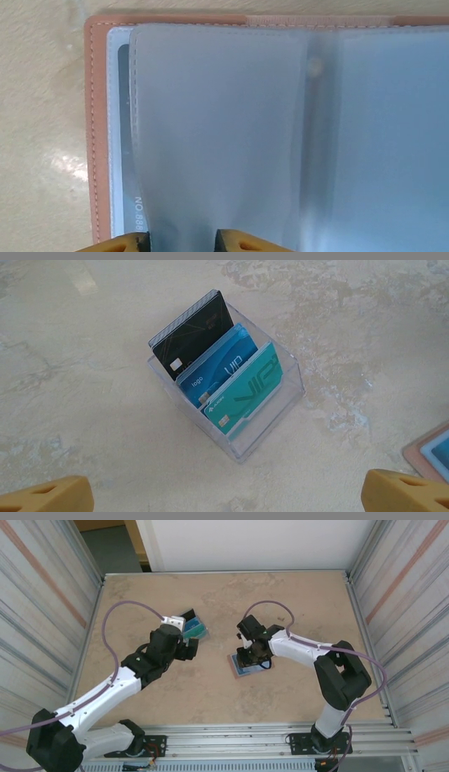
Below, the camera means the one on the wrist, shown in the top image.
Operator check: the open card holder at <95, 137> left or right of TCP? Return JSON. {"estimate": "left"}
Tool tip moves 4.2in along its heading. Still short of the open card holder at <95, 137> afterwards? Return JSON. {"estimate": false}
